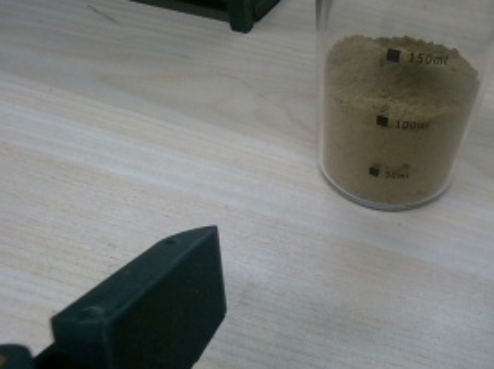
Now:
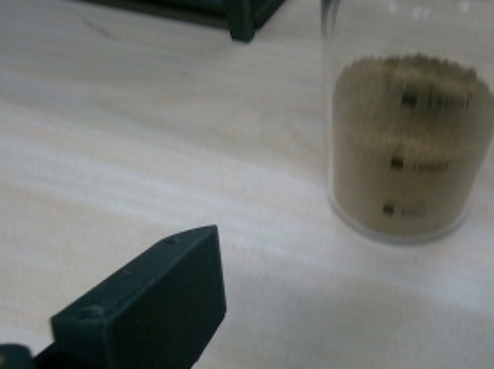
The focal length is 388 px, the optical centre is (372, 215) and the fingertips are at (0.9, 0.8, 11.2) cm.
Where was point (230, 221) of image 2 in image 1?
[224, 186]
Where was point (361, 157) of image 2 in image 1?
[349, 118]
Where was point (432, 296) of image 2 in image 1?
[416, 257]
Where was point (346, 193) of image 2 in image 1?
[335, 157]
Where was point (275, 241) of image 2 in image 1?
[266, 204]
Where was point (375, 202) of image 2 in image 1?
[362, 164]
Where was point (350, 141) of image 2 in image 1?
[339, 103]
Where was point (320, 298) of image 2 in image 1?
[308, 256]
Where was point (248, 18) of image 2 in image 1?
[247, 9]
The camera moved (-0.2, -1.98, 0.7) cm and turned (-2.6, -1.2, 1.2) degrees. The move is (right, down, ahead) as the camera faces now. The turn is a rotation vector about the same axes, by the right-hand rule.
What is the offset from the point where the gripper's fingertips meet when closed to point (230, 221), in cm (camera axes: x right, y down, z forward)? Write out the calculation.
In image 1: (224, 186)
Lens distortion: small
Corrected for the turn = (224, 186) rotated by (2.6, 1.2, -1.2) degrees = (232, 172)
Parallax in y = 172 − 221 = -49 px
Pixels from centre = 172 − 215 = -43 px
Depth = (focal length × move down − pixels from centre × move ahead) / parallax = (388 × (-1.98) − (-43) × 0.7) / (-49) = (-768.24 − (-30.1)) / (-49) = -738.14 / (-49) = 15.1 cm
Right of the camera = (x − centre x) × depth / focal length = (230 − 372) × 15.1 / 388 = -5.5 cm
Down from the camera = (y − centre y) × depth / focal length = (221 − 215) × 15.1 / 388 = 0.2 cm
Offset = (right, down, depth) − fingertips = (-5.5, 0.2, 15.1) − (0.9, 0.8, 11.2) = (-6.4, -0.6, 3.9) cm
Between the fingers? no
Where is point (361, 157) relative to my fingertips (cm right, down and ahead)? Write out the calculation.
In image 1: (349, 118)
Lens distortion: small
Corrected for the turn = (349, 118) rotated by (2.6, 1.2, -1.2) degrees = (355, 100)
Parallax in y = 100 − 157 = -57 px
Pixels from centre = 100 − 215 = -115 px
Depth = (focal length × move down − pixels from centre × move ahead) / parallax = (388 × (-1.98) − (-115) × 0.7) / (-57) = (-768.24 − (-80.5)) / (-57) = -687.74 / (-57) = 12.1 cm
Right of the camera = (x − centre x) × depth / focal length = (361 − 372) × 12.1 / 388 = -0.3 cm
Down from the camera = (y − centre y) × depth / focal length = (157 − 215) × 12.1 / 388 = -1.8 cm
Offset = (right, down, depth) − fingertips = (-0.3, -1.8, 12.1) − (0.9, 0.8, 11.2) = (-1.2, -2.6, 0.9) cm
Between the fingers? no
